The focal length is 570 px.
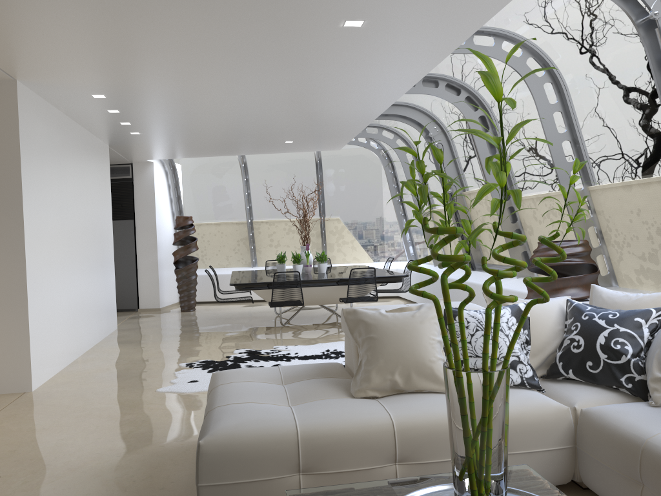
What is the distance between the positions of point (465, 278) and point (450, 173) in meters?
6.90

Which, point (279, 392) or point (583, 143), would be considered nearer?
point (279, 392)

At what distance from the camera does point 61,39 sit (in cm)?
429

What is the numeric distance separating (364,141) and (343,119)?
3603 millimetres

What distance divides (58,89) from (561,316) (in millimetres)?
5059

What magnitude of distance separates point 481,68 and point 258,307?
6461mm

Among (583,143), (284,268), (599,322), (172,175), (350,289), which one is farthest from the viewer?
(172,175)

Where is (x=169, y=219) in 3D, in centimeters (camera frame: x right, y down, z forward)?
(-333, -59, 1185)

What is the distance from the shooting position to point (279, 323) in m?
8.96

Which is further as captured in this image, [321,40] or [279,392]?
[321,40]

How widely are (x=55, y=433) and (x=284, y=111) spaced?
14.6 ft

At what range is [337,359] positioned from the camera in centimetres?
619

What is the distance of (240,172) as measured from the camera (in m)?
11.9

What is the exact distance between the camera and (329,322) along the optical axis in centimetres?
889

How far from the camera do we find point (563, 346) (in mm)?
3244

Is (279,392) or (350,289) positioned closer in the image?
(279,392)

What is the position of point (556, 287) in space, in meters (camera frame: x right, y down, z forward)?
(1.87, 0.33, 4.73)

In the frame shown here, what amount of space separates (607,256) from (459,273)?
129 inches

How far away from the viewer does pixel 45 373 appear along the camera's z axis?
573cm

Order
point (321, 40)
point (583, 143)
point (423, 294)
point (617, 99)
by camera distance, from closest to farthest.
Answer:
point (423, 294) < point (321, 40) < point (617, 99) < point (583, 143)

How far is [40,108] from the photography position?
5.91 metres

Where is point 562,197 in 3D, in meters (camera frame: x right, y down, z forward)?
(2.47, -0.53, 6.09)

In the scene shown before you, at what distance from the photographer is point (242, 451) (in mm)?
2586
